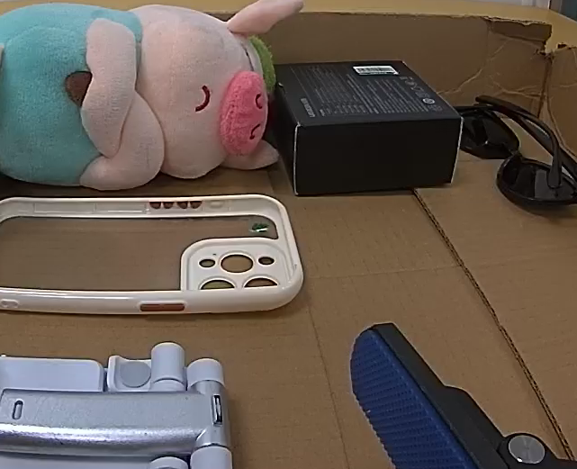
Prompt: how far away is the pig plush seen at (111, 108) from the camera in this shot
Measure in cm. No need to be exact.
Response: About 25 centimeters from the camera.

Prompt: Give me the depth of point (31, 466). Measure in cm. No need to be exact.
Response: About 14 centimeters from the camera.

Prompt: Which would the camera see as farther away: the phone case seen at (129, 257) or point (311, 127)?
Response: That's point (311, 127).

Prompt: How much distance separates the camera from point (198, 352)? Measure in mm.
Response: The depth is 209 millimeters.

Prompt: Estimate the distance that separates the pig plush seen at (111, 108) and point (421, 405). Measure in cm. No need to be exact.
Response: Around 21 centimeters.

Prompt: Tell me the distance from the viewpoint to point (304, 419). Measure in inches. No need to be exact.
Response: Maybe 7 inches.

